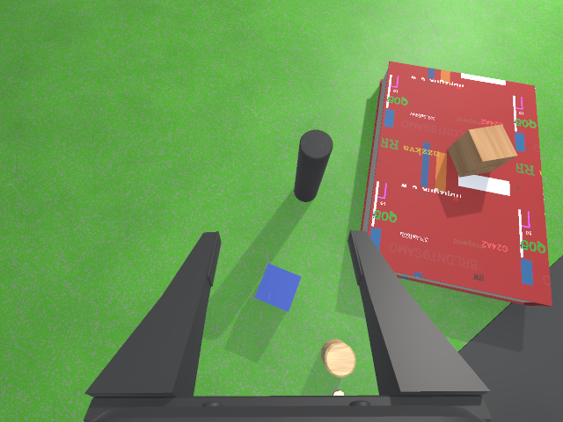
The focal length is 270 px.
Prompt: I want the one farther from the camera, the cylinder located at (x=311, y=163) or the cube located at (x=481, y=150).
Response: The cube.

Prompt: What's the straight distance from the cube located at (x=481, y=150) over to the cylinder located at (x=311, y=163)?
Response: Roughly 135 mm.

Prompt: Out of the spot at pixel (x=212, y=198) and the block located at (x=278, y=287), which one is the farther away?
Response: The spot at pixel (x=212, y=198).

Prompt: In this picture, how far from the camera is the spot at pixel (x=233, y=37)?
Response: Roughly 310 mm.

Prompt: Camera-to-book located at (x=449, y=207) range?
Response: Roughly 221 mm.

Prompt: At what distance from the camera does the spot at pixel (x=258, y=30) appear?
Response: Roughly 313 mm.

